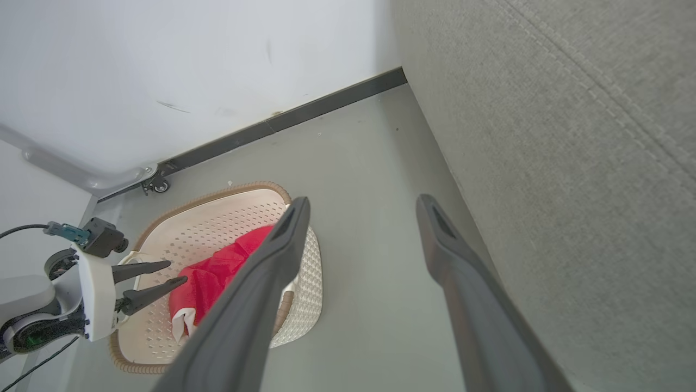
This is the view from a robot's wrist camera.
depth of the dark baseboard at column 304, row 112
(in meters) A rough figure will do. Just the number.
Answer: 0.63
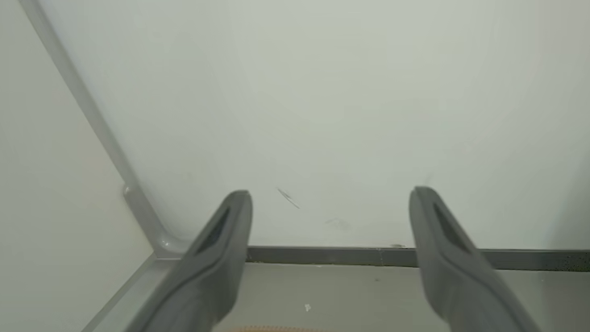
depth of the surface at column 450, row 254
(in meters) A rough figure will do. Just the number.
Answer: 0.08
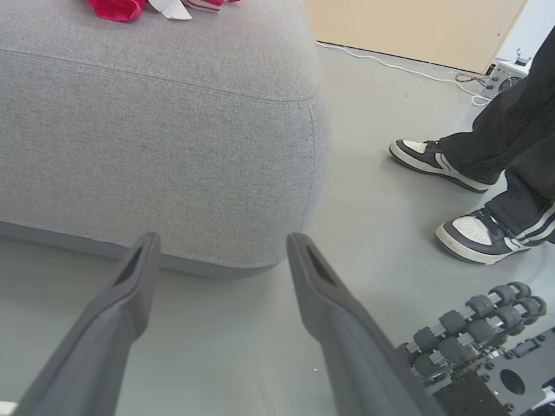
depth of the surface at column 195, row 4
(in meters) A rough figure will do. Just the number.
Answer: 0.34
